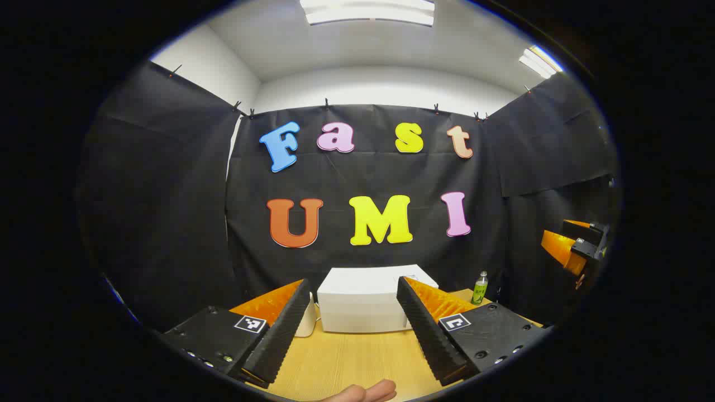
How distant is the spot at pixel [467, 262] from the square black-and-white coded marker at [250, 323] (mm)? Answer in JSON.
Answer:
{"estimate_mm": 1217}
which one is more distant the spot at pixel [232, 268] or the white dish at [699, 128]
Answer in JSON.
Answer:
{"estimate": null}
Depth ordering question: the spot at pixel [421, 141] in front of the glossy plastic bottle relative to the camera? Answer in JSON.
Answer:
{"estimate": false}
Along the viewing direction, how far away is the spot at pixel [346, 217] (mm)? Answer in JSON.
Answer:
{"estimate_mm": 982}
